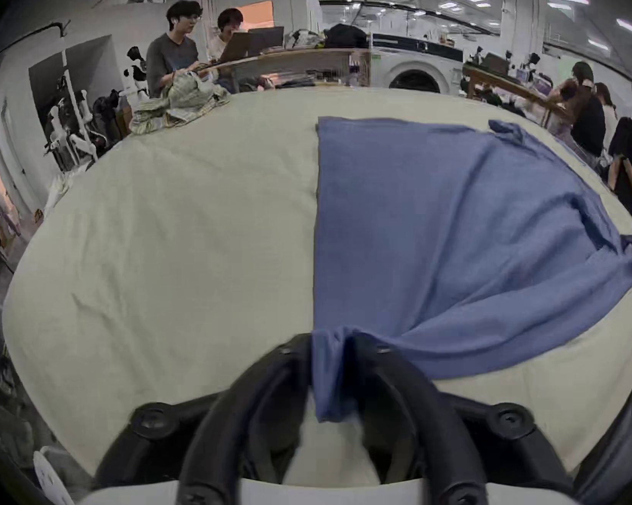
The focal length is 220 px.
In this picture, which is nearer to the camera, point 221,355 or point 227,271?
point 221,355

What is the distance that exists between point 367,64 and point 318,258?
1.288 m

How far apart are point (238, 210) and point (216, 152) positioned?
0.183m

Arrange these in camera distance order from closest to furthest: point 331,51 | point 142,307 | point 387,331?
1. point 387,331
2. point 142,307
3. point 331,51

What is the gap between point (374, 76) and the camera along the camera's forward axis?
3.033 ft

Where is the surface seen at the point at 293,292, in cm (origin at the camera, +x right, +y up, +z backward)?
(-1.7, -3.0, -16.3)

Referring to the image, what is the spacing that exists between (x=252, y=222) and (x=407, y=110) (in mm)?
508

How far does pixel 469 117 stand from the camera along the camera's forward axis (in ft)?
1.524

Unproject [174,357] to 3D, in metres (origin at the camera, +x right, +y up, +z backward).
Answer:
(-0.107, -0.080, -0.131)

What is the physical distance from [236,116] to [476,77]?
1.393m

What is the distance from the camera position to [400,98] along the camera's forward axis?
1.838 feet

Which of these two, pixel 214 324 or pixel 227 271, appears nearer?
pixel 214 324

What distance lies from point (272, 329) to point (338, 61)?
4.564ft

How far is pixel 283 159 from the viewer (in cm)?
28.6

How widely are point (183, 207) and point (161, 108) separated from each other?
0.597m

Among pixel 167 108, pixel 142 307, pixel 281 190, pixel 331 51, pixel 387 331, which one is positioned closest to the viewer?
pixel 387 331

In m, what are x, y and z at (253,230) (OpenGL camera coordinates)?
(-0.060, 0.021, -0.203)

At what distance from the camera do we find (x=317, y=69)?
99.6cm

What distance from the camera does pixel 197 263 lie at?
0.183m

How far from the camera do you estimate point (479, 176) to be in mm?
211

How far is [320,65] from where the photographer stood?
3.156ft

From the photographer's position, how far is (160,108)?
49.1 centimetres
